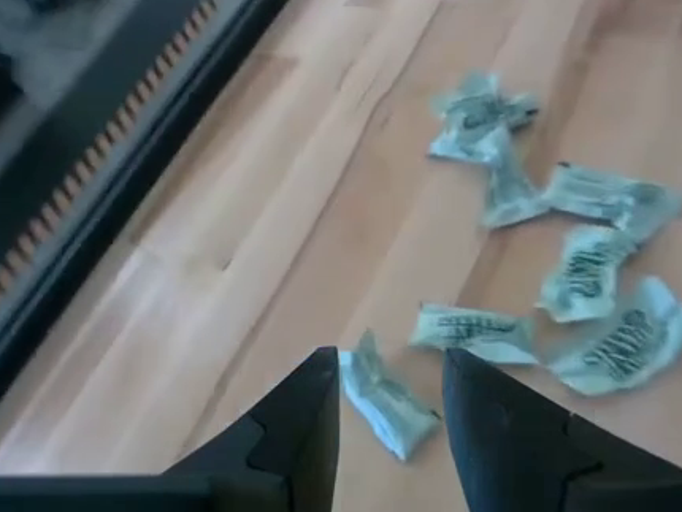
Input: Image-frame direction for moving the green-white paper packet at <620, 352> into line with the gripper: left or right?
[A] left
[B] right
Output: [A] left
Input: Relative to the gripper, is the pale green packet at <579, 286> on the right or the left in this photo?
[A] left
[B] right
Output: [B] right
